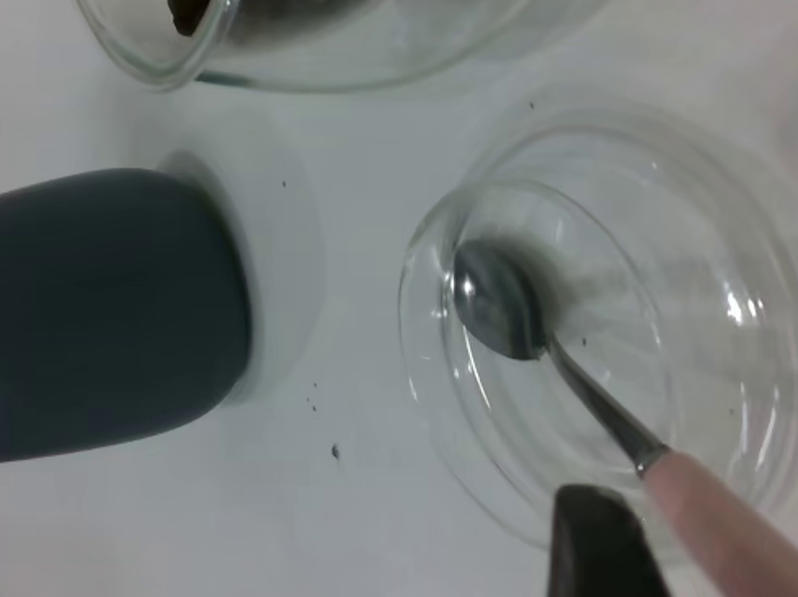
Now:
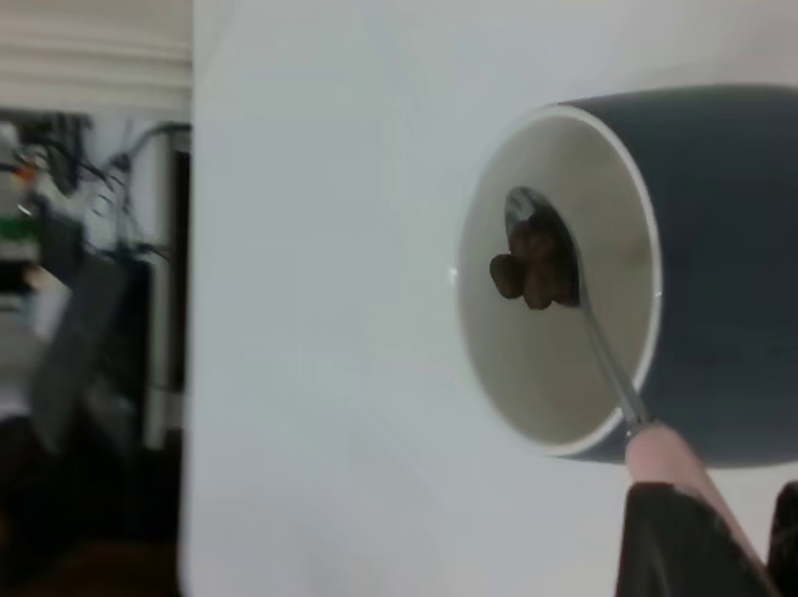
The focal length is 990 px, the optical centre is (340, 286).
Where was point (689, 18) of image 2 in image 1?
[102, 146]
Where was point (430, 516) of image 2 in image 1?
[123, 594]
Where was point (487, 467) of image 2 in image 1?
[134, 531]
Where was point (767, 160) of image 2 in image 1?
[47, 229]
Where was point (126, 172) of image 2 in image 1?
out of view
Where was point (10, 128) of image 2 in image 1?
out of view
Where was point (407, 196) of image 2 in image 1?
hidden
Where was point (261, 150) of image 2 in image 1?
out of view
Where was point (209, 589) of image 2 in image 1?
out of view
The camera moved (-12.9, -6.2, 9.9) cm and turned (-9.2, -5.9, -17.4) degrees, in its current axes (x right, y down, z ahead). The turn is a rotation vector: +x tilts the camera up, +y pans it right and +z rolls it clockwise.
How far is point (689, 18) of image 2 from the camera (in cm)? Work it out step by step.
In image 1: (102, 146)
Lens distortion: small
Without the rotation = (102, 146) rotated by (9.2, 5.9, 17.4) degrees = (277, -67)
Disparity in x = 277 − 689 = -412 px
Pixels from centre = 277 − 340 = -63 px
Depth = (focal length × move right − pixels from centre × move ahead) ÷ disparity = (990 × (-12.9) − (-63) × 9.9) ÷ (-412) = (-12771 − (-623.7)) ÷ (-412) = -12147.3 ÷ (-412) = 29.5 cm
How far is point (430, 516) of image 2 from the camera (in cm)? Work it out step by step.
In image 1: (123, 594)
Lens distortion: small
Without the rotation = (123, 594) rotated by (9.2, 5.9, 17.4) degrees = (177, 365)
Disparity in x = 177 − 430 = -253 px
Pixels from centre = 177 − 340 = -163 px
Depth = (focal length × move right − pixels from centre × move ahead) ÷ disparity = (990 × (-12.9) − (-163) × 9.9) ÷ (-253) = (-12771 − (-1613.7)) ÷ (-253) = -11157.3 ÷ (-253) = 44.1 cm
